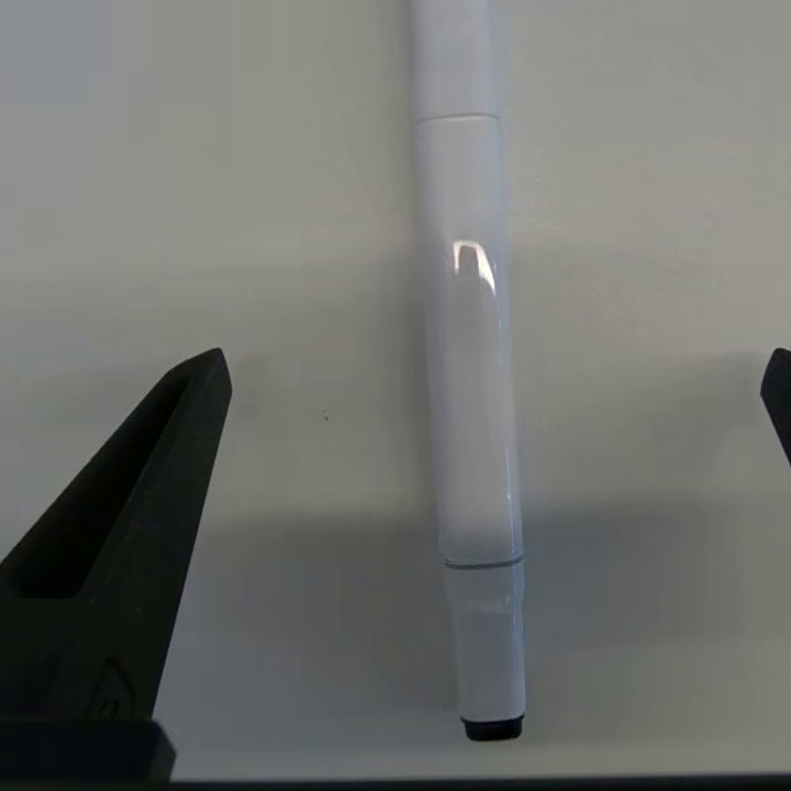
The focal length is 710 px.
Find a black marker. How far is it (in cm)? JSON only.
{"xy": [468, 386], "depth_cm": 14.4}
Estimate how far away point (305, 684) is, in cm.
15.6
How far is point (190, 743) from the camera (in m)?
0.159
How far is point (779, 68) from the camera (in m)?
0.138
